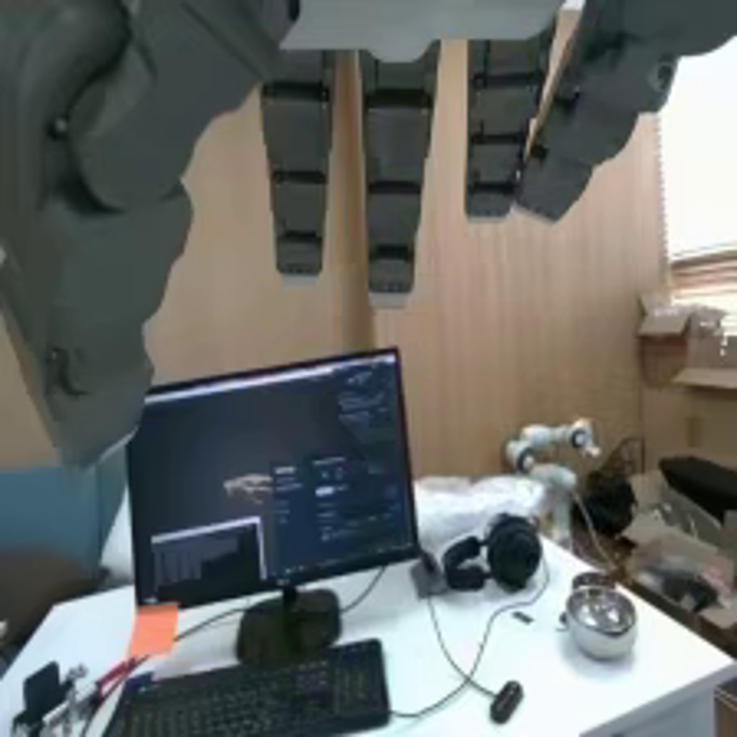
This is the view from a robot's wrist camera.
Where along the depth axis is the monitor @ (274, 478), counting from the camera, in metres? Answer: 0.892 m or so.
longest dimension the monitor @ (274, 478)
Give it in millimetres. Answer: I'd guess 532 mm.
